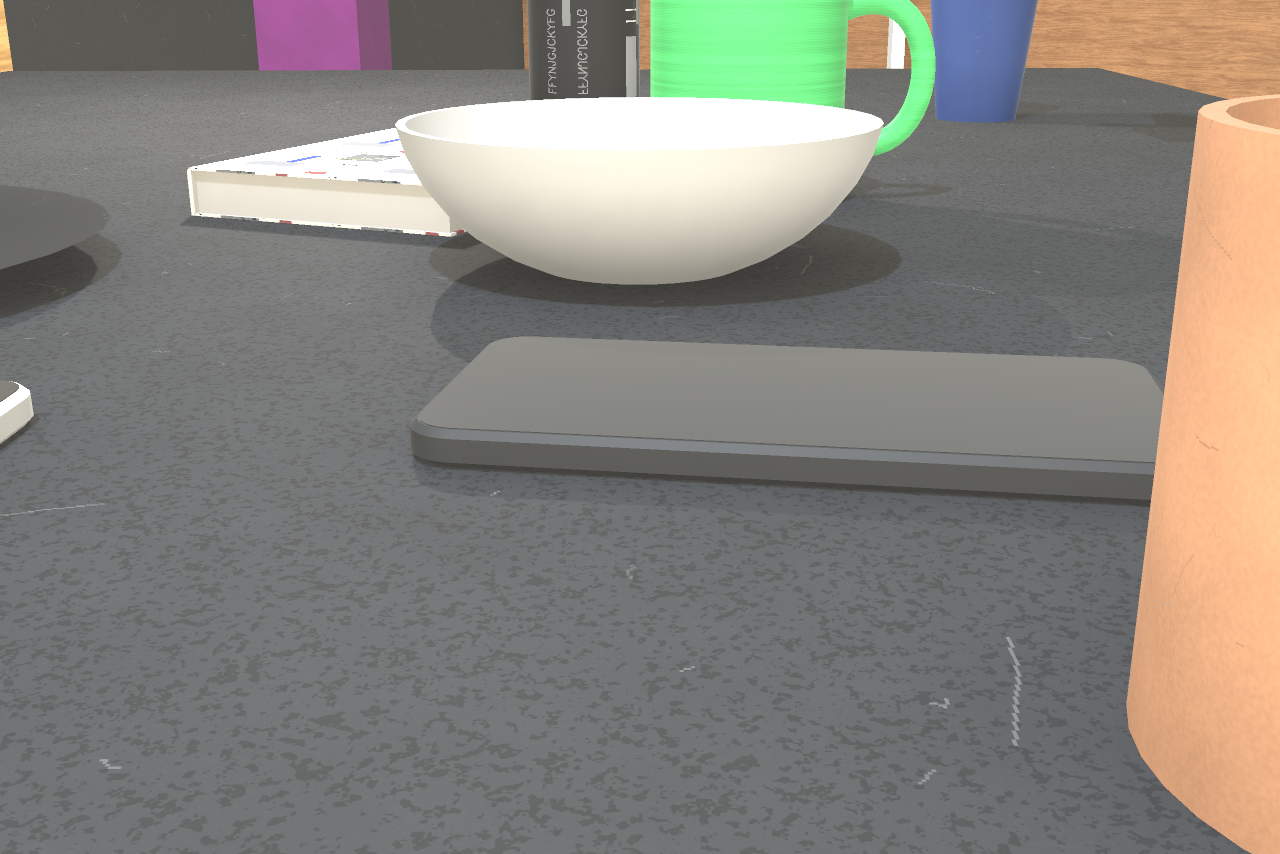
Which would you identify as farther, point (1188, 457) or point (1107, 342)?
point (1107, 342)

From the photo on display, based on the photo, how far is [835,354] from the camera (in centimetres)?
32.8

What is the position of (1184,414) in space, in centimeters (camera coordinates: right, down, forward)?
(6.4, -0.1, 16.2)

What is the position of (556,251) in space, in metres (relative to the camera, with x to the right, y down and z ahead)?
(-0.025, -0.052, 0.415)

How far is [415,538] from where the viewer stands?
24.5 cm

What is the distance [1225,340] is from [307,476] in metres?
0.180

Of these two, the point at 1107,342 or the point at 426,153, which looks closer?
the point at 1107,342

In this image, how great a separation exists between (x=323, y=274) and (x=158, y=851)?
314 mm

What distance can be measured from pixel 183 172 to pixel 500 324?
35.3 centimetres

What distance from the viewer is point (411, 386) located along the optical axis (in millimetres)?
333

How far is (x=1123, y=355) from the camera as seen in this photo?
356mm

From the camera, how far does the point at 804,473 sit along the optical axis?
26.6 centimetres

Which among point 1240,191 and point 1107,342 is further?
point 1107,342

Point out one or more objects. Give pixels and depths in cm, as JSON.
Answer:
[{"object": "phone", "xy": [802, 417], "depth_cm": 28.3}]

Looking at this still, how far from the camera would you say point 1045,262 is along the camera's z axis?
467 millimetres

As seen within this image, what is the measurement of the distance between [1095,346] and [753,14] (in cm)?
22.8

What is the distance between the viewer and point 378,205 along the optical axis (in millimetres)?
526

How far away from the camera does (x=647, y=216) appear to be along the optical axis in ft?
1.291
